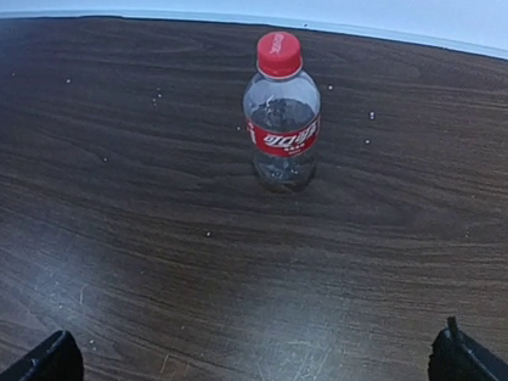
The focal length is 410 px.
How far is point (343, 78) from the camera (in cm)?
47.0
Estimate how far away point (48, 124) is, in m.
0.474
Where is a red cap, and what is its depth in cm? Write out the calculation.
Location: (281, 61)
Opposite edges: (280, 32), (280, 78)
Size in pixels = 78 − 32 = 46 px
Real size ≈ 3.2 cm
Distance from the camera = focal length × real size ÷ size in pixels = 410 × 3.2 ÷ 46 = 28.5 cm
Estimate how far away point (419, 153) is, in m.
0.402
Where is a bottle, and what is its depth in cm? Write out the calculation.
Location: (281, 95)
Opposite edges: (244, 110), (319, 110)
Size in pixels = 319 − 244 = 75 px
Real size ≈ 5.8 cm
Distance from the camera = focal length × real size ÷ size in pixels = 410 × 5.8 ÷ 75 = 31.7 cm
